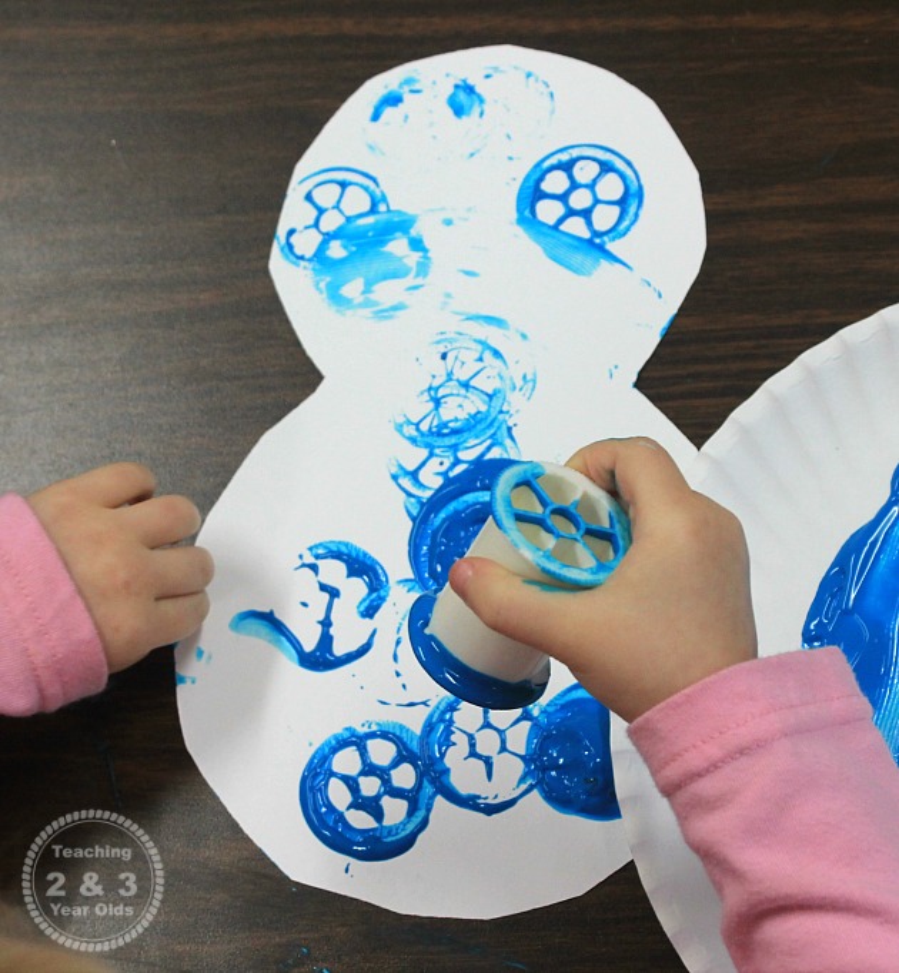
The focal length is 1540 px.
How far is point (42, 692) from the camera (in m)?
0.437
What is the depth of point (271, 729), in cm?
46.5
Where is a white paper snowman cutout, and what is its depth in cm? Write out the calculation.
Position in the image: (398, 454)
Edges: (356, 896), (513, 47)
Size in the image = sqrt((513 - 356)^2 + (896 - 47)^2) = 863 px
True size ≈ 27.0 cm
Depth = focal length * true size / size in the image = 1540 * 27.0 / 863 = 48.2 cm
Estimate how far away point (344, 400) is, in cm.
48.7
